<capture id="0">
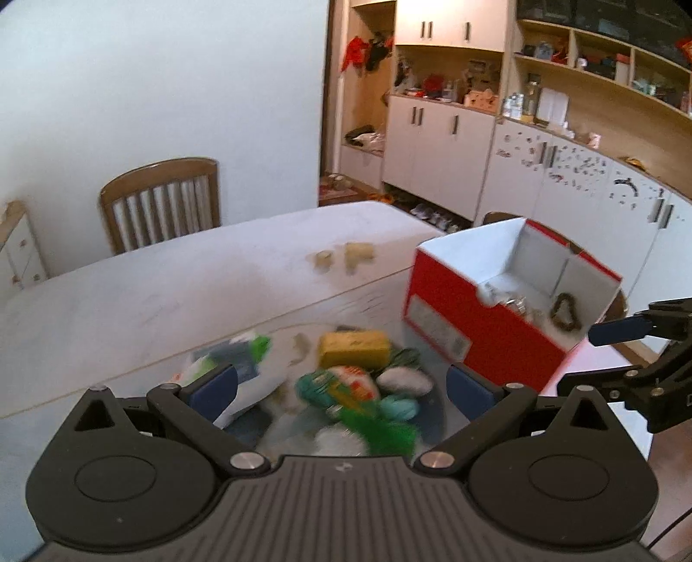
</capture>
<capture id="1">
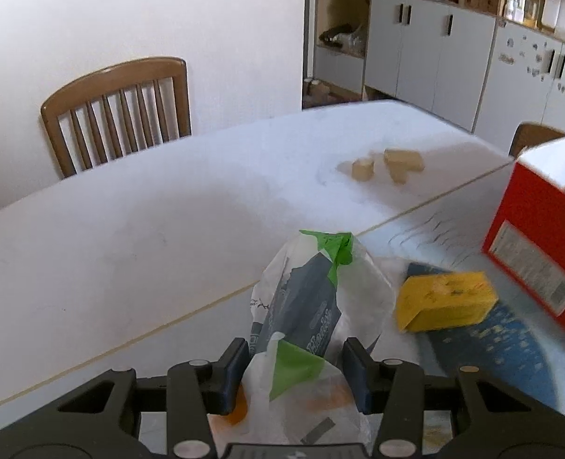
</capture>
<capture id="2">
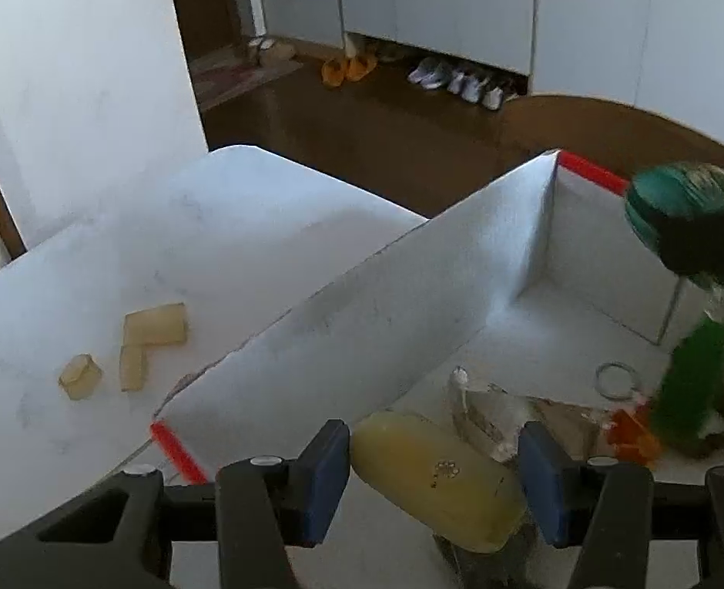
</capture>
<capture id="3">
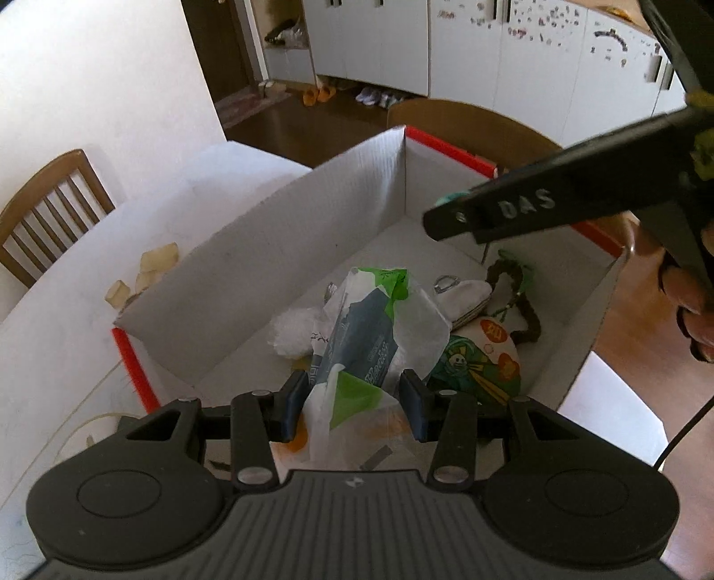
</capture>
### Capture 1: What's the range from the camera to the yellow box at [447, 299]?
Around 23.2 cm.

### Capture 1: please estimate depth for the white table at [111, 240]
Depth: 33.0 cm.

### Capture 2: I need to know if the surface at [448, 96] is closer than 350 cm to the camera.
Yep

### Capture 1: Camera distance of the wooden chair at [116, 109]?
Around 97.3 cm.

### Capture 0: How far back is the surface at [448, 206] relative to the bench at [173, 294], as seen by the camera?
Around 189.5 cm, I think.

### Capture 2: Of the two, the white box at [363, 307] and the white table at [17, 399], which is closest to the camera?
the white box

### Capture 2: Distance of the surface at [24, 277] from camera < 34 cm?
Nope

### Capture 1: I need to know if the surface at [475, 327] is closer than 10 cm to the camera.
Nope

